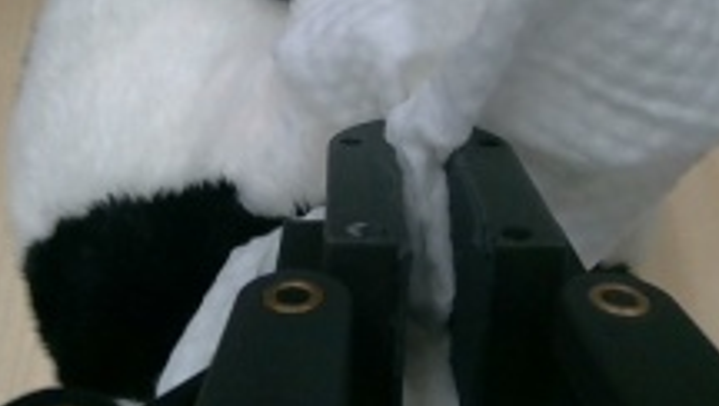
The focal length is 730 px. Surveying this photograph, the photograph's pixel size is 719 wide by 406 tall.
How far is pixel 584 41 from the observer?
9.3 cm

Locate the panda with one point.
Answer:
(151,111)

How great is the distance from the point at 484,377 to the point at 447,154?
0.03 m

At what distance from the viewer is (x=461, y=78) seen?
0.309ft

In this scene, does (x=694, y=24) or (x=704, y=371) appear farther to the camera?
(x=694, y=24)

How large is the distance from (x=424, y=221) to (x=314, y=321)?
3.5 cm

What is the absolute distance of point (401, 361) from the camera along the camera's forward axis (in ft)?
0.26

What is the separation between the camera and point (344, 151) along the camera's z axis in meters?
0.10

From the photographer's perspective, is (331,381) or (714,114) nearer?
(331,381)

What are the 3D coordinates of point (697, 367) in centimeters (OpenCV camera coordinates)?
(2.7, 1.3, 6.0)

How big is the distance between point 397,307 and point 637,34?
1.85 inches

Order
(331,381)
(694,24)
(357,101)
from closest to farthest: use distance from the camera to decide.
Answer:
1. (331,381)
2. (694,24)
3. (357,101)

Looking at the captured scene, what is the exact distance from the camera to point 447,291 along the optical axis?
9.3 cm

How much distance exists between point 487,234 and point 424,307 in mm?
20

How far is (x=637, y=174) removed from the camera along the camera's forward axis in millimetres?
111

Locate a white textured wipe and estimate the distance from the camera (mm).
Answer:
(617, 28), 91 mm

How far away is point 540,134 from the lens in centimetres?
10.9

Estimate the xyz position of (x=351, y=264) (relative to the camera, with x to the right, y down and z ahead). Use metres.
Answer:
(-0.001, 0.006, 0.076)

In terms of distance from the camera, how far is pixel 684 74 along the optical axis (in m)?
0.09
